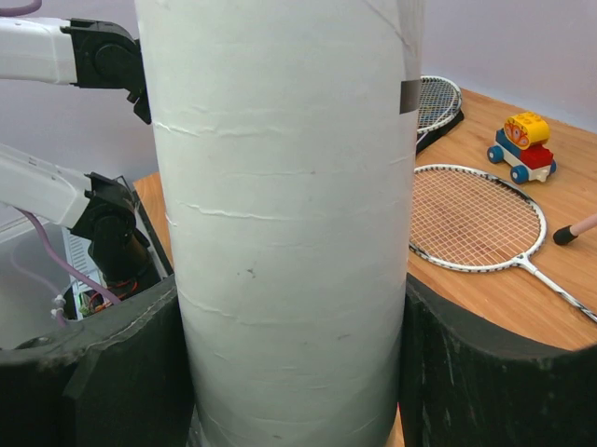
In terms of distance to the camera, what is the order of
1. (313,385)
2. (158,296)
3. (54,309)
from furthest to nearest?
(54,309) → (158,296) → (313,385)

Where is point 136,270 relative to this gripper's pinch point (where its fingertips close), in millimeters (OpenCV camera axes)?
(-227, 49, 421)

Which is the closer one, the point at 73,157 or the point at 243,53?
the point at 243,53

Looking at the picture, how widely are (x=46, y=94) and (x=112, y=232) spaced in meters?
0.36

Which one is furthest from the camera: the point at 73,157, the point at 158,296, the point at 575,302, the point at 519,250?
the point at 73,157

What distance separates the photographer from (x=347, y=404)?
9.0 cm

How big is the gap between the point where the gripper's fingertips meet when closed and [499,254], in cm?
43.4

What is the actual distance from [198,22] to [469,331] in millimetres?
76

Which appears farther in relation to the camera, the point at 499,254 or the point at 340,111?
the point at 499,254

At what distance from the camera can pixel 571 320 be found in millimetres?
418

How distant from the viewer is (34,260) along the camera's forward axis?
68.2 cm

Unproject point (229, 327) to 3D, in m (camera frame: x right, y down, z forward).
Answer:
(-0.014, 0.022, 0.084)

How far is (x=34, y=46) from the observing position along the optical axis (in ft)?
1.29

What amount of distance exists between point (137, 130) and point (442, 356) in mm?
838

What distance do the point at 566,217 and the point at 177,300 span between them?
58.0 centimetres

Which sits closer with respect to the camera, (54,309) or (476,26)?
(54,309)

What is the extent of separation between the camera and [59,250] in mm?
686

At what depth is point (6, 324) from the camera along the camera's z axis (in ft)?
1.91

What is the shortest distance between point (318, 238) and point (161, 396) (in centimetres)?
5.9

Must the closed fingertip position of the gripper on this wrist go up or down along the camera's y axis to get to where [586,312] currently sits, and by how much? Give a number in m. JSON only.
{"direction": "down", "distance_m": 0.078}

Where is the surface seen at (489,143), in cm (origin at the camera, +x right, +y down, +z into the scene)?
(33.7, -14.1, 69.0)

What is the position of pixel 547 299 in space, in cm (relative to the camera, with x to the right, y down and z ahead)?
(28.4, 8.7, 44.3)

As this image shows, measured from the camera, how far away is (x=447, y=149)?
0.70 metres

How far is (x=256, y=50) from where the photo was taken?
64 mm

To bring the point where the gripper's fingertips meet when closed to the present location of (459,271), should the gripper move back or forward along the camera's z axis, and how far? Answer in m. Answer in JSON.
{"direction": "forward", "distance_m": 0.344}

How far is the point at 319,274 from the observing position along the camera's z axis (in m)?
0.08

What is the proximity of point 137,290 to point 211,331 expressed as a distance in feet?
1.75
